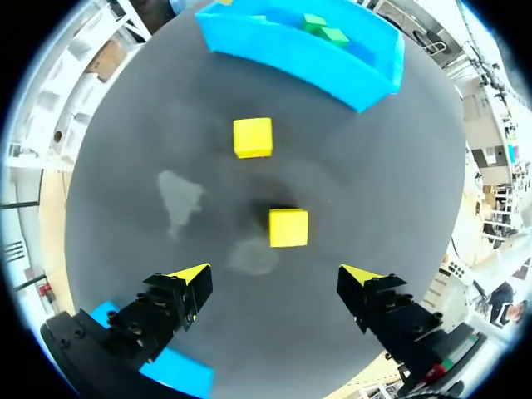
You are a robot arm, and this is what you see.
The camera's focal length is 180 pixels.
Operator: From this photo, how wide is the yellow cube at [288, 224] (centimeters)? Use a full sentence.
Robot: The breadth of the yellow cube at [288, 224] is about 3.3 cm.
Operator: From this vantage point, how far off is the yellow cube at [288, 224] (centimeters)? Use a full sentence.
Robot: As far as I can tell, the yellow cube at [288, 224] is 14.7 cm from the camera.
